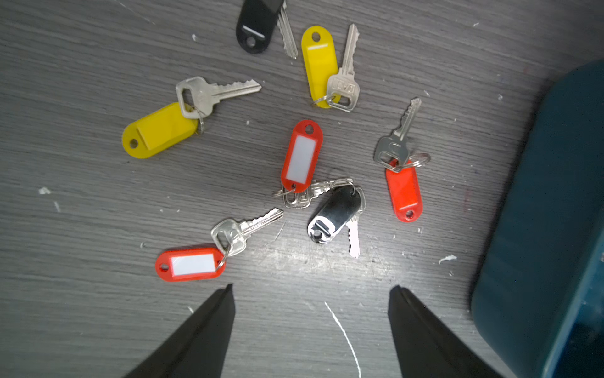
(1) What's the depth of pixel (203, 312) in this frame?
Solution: about 7.5 cm
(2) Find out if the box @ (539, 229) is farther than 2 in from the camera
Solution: yes
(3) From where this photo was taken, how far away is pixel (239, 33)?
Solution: about 13.5 cm
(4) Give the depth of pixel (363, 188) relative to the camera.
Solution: about 16.2 cm
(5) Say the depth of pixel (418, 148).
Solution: about 16.2 cm
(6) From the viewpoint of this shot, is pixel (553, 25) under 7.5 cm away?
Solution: no
